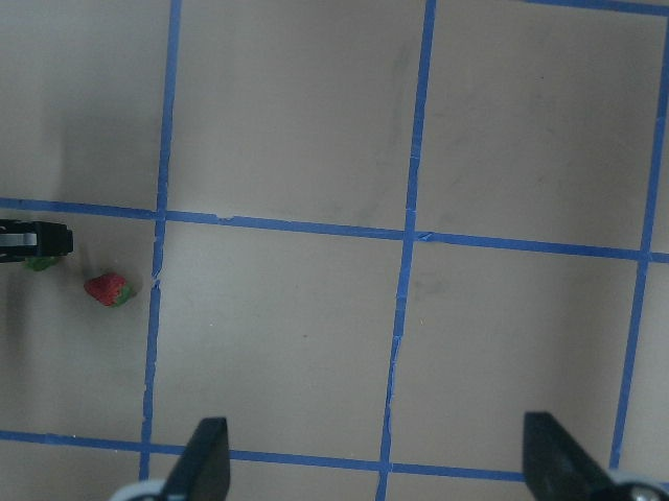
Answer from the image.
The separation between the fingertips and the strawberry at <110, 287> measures 366 millimetres.
